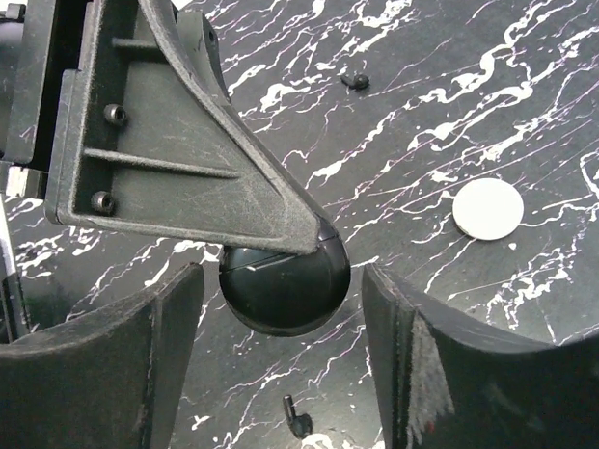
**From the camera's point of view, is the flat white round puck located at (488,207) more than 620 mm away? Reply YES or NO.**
NO

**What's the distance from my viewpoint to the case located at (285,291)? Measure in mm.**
133

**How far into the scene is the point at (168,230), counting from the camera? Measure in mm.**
125

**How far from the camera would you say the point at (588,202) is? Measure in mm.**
284

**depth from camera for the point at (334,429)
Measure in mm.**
272

